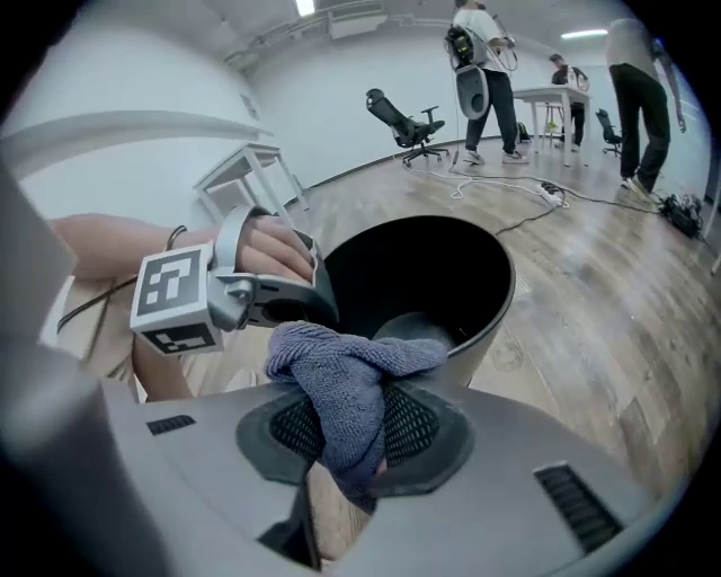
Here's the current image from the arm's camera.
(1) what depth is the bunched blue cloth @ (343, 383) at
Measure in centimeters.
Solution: 5.4 centimeters.
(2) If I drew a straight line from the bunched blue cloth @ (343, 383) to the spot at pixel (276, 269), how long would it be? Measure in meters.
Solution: 0.110 meters.
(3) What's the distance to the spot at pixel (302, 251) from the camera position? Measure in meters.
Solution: 0.165 meters.
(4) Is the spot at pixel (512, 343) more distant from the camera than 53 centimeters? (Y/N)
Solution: N.
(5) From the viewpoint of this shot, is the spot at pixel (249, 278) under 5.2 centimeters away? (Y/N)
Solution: N.
